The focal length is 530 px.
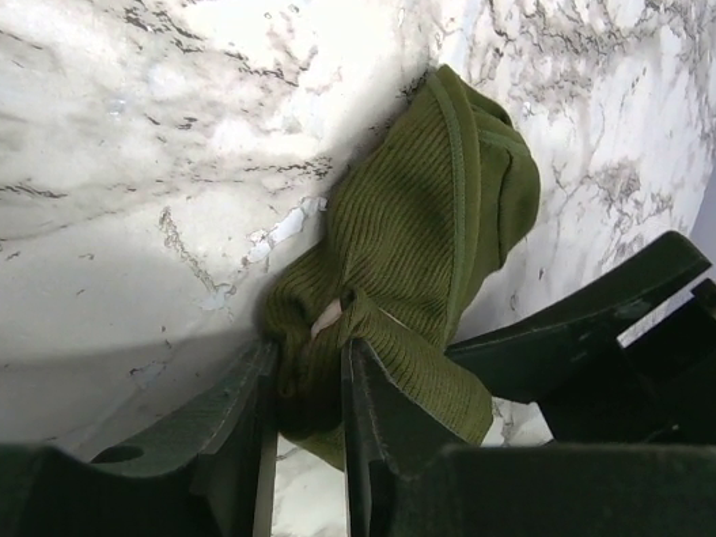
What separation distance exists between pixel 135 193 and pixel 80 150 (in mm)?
14

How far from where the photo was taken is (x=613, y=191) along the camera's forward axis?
0.370 metres

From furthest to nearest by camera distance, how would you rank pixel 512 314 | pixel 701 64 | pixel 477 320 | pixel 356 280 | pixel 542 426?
pixel 701 64, pixel 542 426, pixel 512 314, pixel 477 320, pixel 356 280

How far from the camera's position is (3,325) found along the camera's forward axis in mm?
99

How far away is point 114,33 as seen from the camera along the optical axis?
0.333 ft

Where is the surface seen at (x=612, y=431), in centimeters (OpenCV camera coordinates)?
(11.0, 7.1, 23.1)

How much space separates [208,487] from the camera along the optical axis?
6.5cm

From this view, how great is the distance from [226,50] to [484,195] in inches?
3.72

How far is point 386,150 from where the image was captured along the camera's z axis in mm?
157

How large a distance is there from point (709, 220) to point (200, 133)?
0.717m

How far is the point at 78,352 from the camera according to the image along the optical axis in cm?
11.2

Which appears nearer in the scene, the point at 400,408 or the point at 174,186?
the point at 400,408

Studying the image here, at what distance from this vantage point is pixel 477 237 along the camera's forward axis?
0.180 meters

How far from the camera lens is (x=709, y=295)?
0.225m

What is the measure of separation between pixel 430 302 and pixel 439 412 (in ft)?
0.112

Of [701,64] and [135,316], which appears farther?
[701,64]

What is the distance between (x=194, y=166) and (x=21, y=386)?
60mm

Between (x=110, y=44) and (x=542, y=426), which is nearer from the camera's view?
(x=110, y=44)

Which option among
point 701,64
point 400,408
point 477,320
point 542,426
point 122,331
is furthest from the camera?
point 701,64

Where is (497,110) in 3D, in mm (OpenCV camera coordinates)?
(47, -53, 183)

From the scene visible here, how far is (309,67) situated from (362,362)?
0.255 ft

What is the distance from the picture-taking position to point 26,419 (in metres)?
0.107

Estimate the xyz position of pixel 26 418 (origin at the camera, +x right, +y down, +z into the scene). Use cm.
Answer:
(-6.9, 3.1, 10.7)
